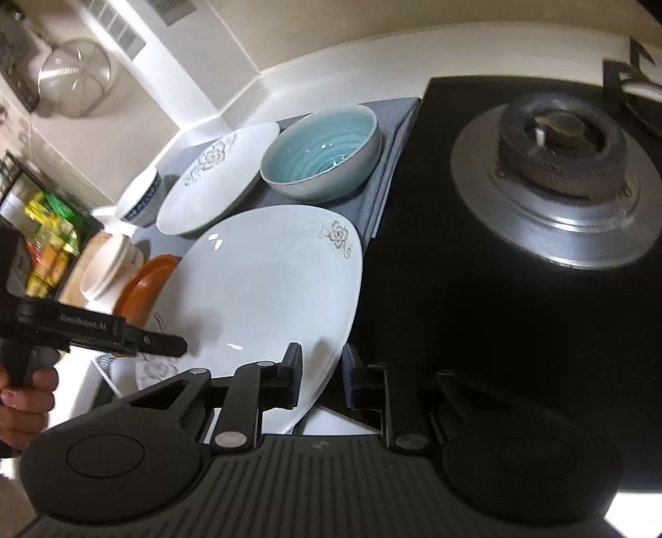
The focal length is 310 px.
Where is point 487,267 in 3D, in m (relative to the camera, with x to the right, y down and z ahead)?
(0.104, -0.007, 0.181)

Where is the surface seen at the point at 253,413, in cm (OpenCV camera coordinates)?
(-1.8, 3.2, 6.8)

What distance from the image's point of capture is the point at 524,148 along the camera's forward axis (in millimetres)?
168

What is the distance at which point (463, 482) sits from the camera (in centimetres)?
4.2

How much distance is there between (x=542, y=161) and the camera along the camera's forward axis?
0.515ft

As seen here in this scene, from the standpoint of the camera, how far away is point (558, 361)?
131 mm

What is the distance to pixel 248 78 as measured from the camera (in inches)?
20.20

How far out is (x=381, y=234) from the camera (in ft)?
0.77

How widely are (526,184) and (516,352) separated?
0.12 meters

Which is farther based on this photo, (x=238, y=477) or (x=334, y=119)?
(x=334, y=119)

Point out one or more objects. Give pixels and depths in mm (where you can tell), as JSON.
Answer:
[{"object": "white bench", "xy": [331, 421], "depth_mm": 177}, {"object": "wire strainer", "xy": [74, 76]}, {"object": "black hob", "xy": [475, 289], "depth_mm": 178}]

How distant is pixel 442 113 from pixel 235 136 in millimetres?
315

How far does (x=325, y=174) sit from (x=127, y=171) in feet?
1.63

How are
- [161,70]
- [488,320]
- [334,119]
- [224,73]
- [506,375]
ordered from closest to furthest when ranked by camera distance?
[506,375], [488,320], [334,119], [161,70], [224,73]

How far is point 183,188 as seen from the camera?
1.433ft

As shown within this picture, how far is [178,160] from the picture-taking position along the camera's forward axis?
0.56 meters

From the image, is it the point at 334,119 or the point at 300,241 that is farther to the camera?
the point at 334,119

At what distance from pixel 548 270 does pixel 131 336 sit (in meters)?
0.29
